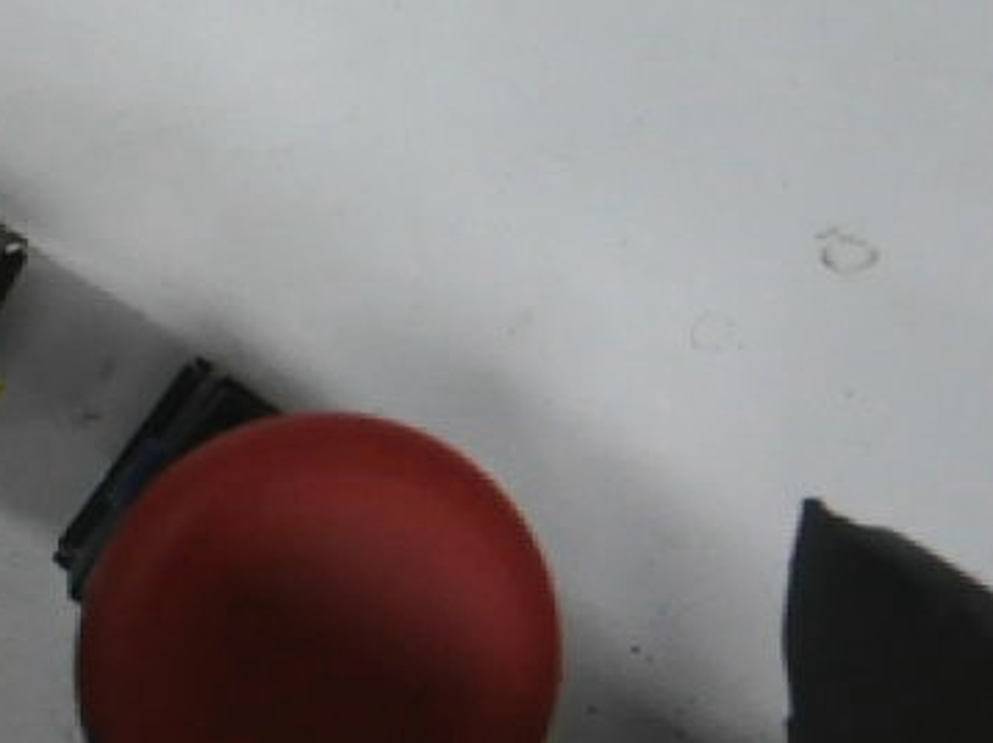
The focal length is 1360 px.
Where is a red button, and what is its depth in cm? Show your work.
Pixel: (320, 636)
Endpoints: (79, 658), (558, 658)
Size in pixels = 558 - 79 = 479 px
True size ≈ 3.8 cm
Depth = focal length × true size / size in pixels = 1360 × 3.8 / 479 = 10.8 cm
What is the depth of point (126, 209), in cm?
17.9
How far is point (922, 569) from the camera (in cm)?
9.9
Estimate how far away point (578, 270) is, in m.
0.190
